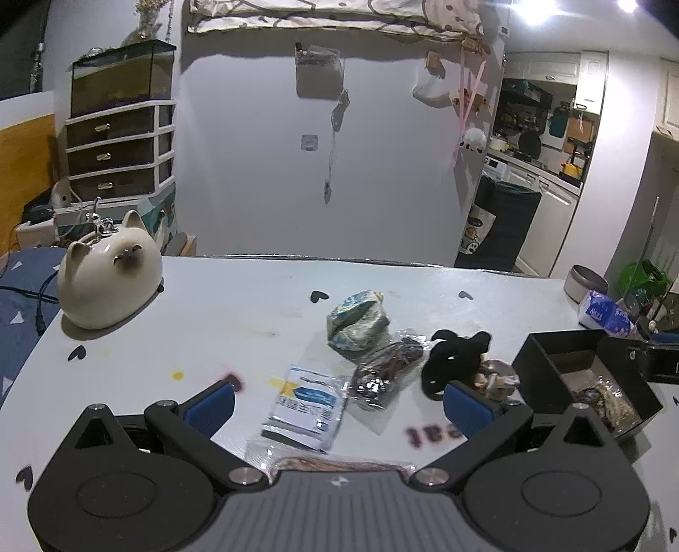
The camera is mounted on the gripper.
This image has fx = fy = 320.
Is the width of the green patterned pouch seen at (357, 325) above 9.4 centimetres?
no
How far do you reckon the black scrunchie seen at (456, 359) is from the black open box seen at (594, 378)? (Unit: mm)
295 millimetres
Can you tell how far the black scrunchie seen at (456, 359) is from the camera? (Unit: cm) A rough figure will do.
34 centimetres
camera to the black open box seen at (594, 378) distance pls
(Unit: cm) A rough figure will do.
38 centimetres
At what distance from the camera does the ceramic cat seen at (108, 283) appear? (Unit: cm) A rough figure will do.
32 centimetres
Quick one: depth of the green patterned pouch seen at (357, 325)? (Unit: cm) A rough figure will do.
37 centimetres
